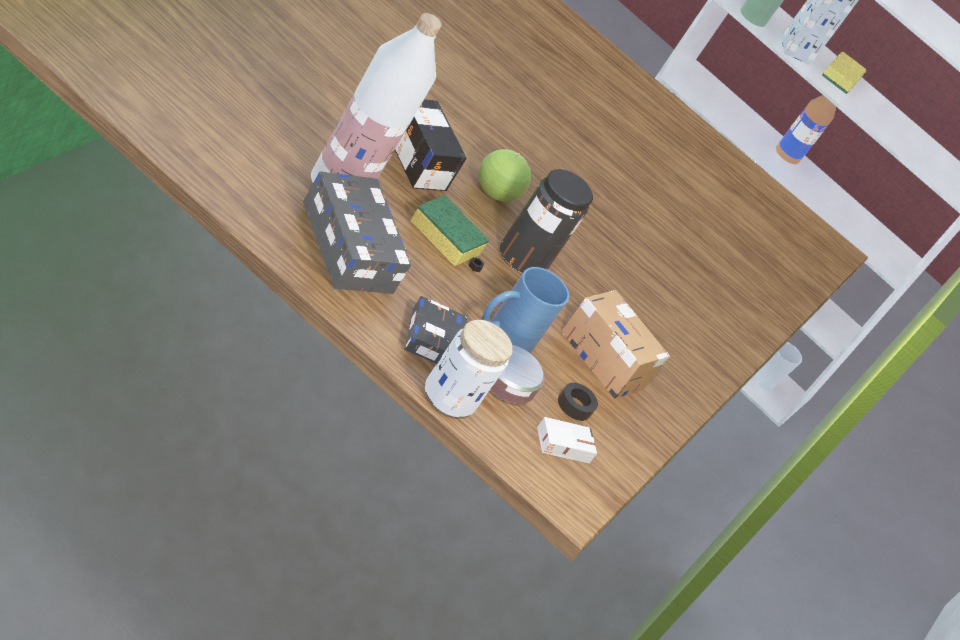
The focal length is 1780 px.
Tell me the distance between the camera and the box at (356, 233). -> approximately 8 ft
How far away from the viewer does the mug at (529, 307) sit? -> approximately 8 ft
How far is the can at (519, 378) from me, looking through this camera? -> approximately 8 ft
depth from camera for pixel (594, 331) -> approximately 8 ft
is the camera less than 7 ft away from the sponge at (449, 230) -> no
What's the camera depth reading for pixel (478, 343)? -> approximately 7 ft
